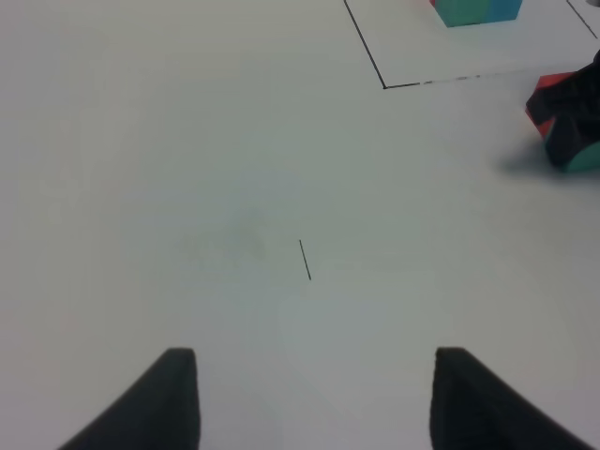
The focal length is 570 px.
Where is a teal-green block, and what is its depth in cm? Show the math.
Position in the image: (457, 13)
Edge pixels: (439, 13), (487, 13)
Size in pixels = 487 - 439 = 48 px
True size ≈ 4.8 cm
Depth = focal length · true size / size in pixels = 570 · 4.8 / 48 = 57.0 cm
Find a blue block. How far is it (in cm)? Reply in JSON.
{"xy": [499, 13], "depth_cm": 59.6}
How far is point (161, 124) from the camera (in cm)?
50.2
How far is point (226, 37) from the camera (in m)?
0.578
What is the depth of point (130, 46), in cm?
56.8
